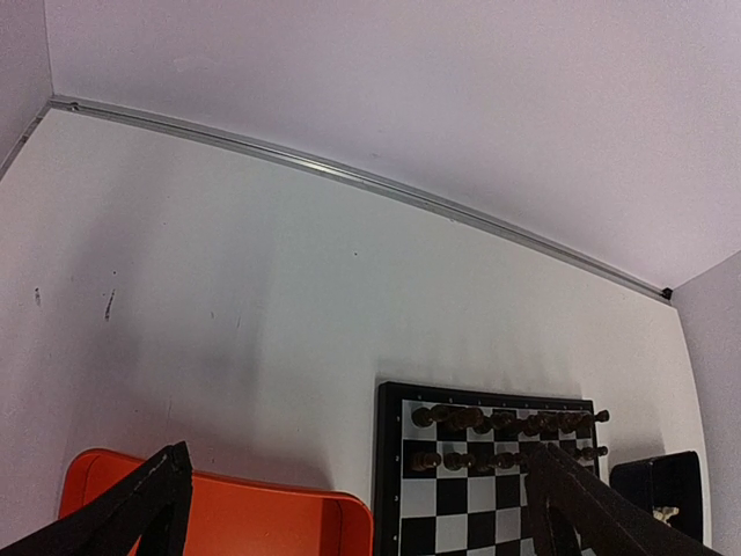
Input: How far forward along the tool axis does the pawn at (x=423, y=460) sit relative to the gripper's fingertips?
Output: About 123 mm
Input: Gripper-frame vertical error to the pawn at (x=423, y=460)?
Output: Down by 156 mm
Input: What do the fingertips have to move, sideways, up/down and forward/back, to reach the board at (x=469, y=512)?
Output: Right by 92 mm, down by 212 mm, forward by 105 mm
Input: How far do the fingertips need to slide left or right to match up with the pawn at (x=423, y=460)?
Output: Right by 48 mm
